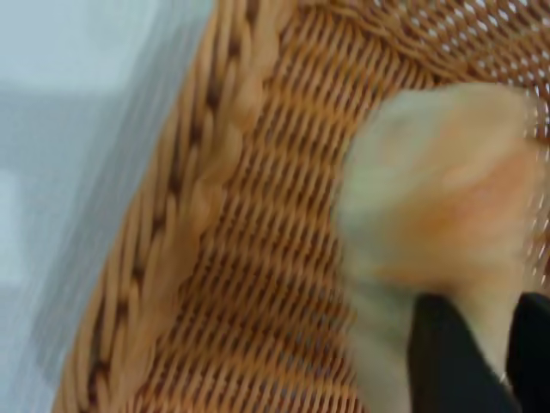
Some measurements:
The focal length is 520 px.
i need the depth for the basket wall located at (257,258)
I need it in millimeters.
It's roughly 239 millimeters from the lens.
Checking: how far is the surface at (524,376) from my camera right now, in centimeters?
The depth is 12.2 centimeters.
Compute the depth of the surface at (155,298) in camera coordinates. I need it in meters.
That's 0.165 meters.
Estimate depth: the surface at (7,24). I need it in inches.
It's roughly 8.2 inches from the lens.
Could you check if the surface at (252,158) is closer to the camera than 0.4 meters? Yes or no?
Yes.
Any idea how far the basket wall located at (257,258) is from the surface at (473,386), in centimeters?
Estimated: 16.0 centimeters.
